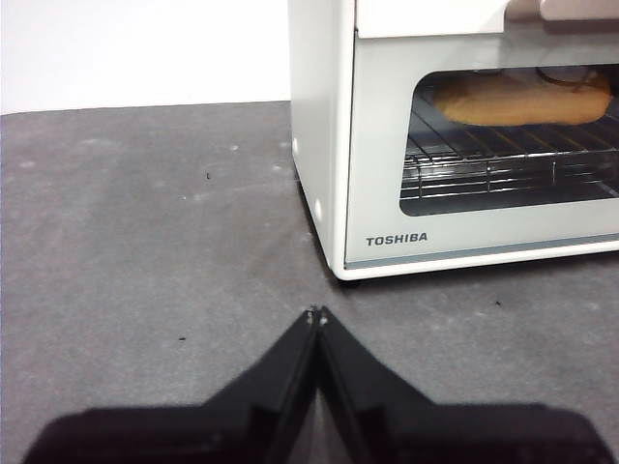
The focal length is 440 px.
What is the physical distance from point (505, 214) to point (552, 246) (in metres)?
0.052

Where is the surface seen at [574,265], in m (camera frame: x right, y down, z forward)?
(0.201, 0.026, 0.344)

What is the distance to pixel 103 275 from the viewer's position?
0.333m

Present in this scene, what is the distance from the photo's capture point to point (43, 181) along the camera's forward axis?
468 mm

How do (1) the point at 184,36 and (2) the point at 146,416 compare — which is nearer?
(2) the point at 146,416

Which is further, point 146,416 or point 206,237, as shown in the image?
point 206,237

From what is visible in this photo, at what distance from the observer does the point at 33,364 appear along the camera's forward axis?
263mm

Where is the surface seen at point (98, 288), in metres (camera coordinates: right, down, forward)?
(-0.159, 0.041, 0.321)

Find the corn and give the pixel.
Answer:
(522,100)

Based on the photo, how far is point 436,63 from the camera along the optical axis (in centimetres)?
22.0

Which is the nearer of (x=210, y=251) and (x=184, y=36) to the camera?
(x=210, y=251)

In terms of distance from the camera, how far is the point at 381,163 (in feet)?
0.816

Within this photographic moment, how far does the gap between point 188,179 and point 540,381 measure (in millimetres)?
373

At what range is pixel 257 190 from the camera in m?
0.450

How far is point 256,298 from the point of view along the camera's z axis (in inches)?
12.29

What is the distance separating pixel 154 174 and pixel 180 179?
3.3 centimetres

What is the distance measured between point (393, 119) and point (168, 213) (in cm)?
25.6

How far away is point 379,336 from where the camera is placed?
281mm
